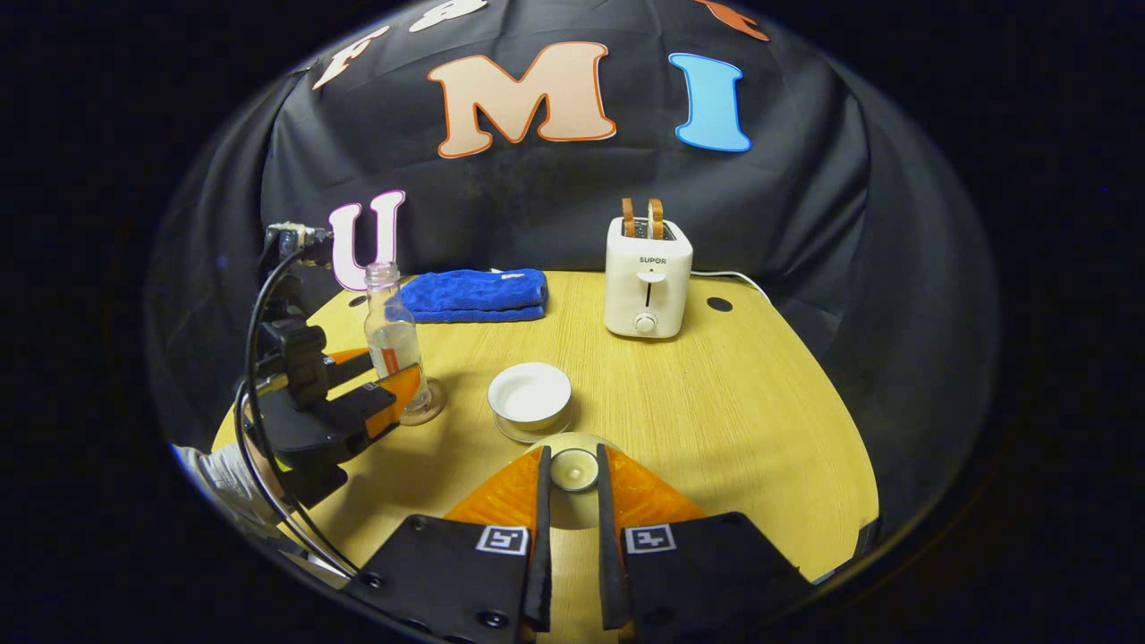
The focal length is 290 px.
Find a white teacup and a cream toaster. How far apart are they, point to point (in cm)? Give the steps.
White teacup: pixel (530, 394), depth ≈ 30.0 cm
Cream toaster: pixel (648, 287), depth ≈ 38.6 cm
Offset in the image plane ≈ 21.0 cm
Depth offset = 38.6 - 30.0 = 8.6 cm
Distance = √(offset in the image plane² + depth offset²) = √(21.0² + 8.6²) = 22.7 cm
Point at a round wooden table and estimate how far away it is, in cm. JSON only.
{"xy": [716, 402], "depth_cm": 31.8}
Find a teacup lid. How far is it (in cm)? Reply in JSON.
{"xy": [572, 467], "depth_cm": 12.5}
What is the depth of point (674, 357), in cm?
40.4
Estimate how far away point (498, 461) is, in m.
0.267
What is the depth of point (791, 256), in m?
0.510
